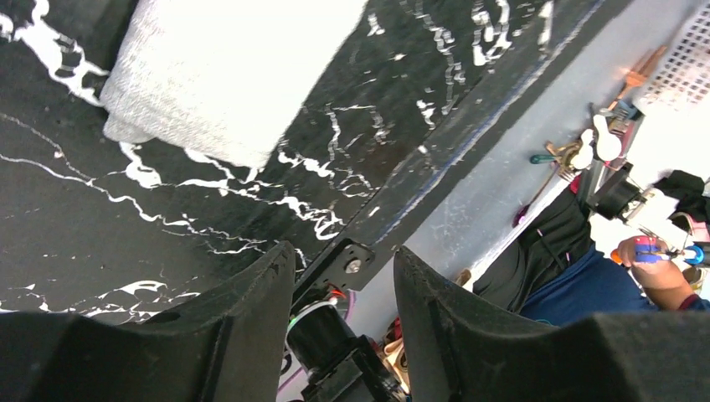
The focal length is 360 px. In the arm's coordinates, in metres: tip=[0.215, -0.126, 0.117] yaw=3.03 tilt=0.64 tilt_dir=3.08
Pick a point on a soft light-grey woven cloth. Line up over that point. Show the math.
Soft light-grey woven cloth: at (223, 62)
Spot straight below the gripper: (256, 149)
Gap right in the picture ≈ -0.003 m
Gap up in the picture ≈ 0.047 m
Picture right, in the arm's axes = (cos(yaw), sin(yaw)) = (cos(3.03), sin(3.03)) = (-0.994, 0.111)
Picture up, in the arm's axes = (-sin(yaw), cos(yaw)) = (-0.111, -0.994)
Move = gap right · picture right + gap up · picture up = -0.003 · (-0.994, 0.111) + 0.047 · (-0.111, -0.994) = (-0.002, -0.047) m
New position = tip + move = (0.215, -0.126) + (-0.002, -0.047) = (0.213, -0.173) m
Length of the move = √((-0.002)² + (-0.047)²) = 0.047 m
Lined up before the move (within 0.02 m)? 0.047 ≥ 0.02, so no
